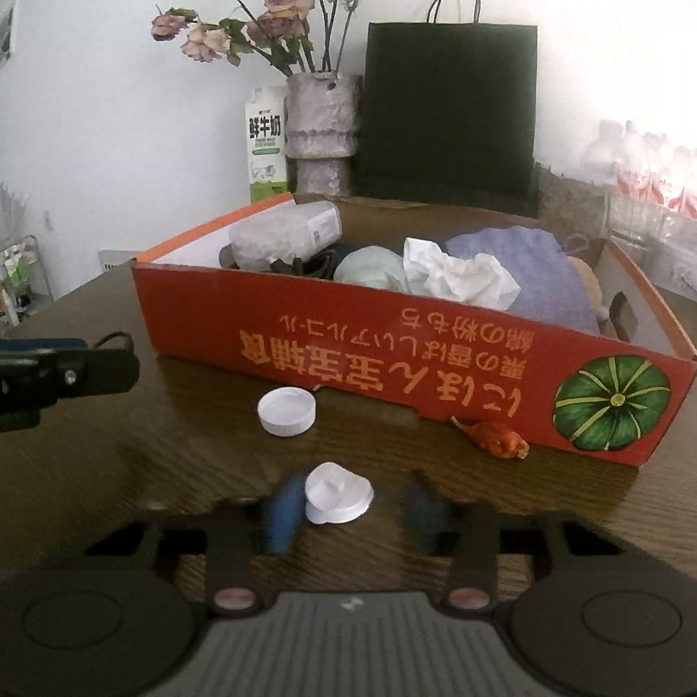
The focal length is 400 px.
**Is the similar small white puck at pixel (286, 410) too wide for the fingers, given they open to 0.015 m?
a) No
b) Yes**
b

**Please state whether the white paper at pixel (479, 281) is down or up from the similar small white puck in the image frame.
a) down
b) up**
b

**right or left: where does the small orange dried scrap have to go to get to the similar small white puck?
a) left
b) right**
a

**Moving the small orange dried scrap toward the white paper at pixel (479, 281): up or down, as seen in the picture?
a) up
b) down**
a

